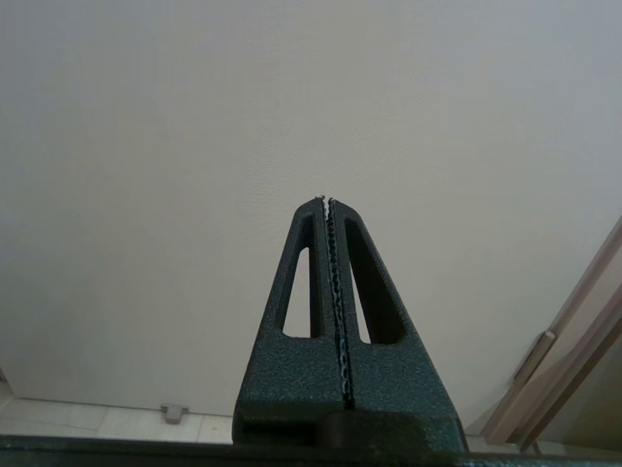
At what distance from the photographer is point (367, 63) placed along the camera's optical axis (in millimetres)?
416

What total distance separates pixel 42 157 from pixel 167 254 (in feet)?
0.64

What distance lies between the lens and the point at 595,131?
0.45 metres

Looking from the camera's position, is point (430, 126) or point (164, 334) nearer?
point (430, 126)

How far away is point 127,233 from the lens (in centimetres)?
54.3

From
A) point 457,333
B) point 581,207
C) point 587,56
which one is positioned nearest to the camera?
point 587,56

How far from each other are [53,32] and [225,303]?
40.2cm

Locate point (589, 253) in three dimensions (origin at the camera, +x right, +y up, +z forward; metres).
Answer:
(0.357, -0.026, 0.546)

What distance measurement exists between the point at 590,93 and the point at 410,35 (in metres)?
0.19

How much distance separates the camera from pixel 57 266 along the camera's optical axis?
0.58 meters

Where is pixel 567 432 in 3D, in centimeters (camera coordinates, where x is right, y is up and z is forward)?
(48.4, -37.6, 79.7)

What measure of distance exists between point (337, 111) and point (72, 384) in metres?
0.72

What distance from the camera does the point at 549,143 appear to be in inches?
18.12

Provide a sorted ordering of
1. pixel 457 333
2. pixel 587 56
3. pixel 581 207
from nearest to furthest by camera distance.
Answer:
pixel 587 56
pixel 581 207
pixel 457 333

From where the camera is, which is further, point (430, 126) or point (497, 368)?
point (497, 368)

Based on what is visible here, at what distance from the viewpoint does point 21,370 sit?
0.74 metres

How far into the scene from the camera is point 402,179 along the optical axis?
491mm

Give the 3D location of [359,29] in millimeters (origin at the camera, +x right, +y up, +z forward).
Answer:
(46, 196, 398)

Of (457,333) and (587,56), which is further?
(457,333)

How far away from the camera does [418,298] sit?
0.61m

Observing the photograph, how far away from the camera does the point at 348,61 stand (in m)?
0.41

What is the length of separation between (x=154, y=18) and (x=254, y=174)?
0.625 ft

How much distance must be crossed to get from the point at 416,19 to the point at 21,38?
0.40m
